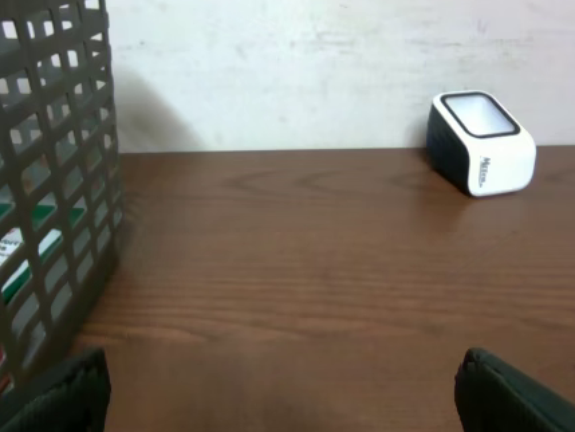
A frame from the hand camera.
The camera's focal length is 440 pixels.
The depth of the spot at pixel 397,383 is 29 centimeters.
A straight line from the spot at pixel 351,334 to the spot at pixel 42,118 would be 25 centimeters long.
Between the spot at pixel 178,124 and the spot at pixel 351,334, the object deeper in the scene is the spot at pixel 178,124.
